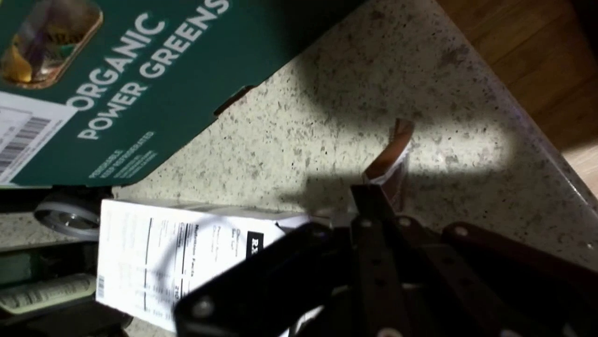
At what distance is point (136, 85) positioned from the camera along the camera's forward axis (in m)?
0.30

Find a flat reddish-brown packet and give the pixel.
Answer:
(390, 153)

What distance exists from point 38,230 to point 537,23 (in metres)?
1.28

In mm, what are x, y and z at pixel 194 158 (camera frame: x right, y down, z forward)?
(-134, -13, 428)

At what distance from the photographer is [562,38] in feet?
3.14

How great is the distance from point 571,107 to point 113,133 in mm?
1113

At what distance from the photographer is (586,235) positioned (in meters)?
0.23

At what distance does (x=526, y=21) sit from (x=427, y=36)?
0.96 meters

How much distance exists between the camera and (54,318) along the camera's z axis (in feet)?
1.30

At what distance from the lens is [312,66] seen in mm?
343

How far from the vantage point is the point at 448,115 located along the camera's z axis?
0.28 meters

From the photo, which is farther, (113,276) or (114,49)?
(113,276)

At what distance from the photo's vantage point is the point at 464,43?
273 mm

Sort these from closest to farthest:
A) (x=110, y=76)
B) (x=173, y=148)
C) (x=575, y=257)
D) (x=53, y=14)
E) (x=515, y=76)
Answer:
(x=53, y=14)
(x=575, y=257)
(x=110, y=76)
(x=173, y=148)
(x=515, y=76)

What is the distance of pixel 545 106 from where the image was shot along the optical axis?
0.97 metres

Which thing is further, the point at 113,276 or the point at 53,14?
the point at 113,276

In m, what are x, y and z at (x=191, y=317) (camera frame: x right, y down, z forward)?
(-0.026, 0.035, 0.082)

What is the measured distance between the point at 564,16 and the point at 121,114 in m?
1.16
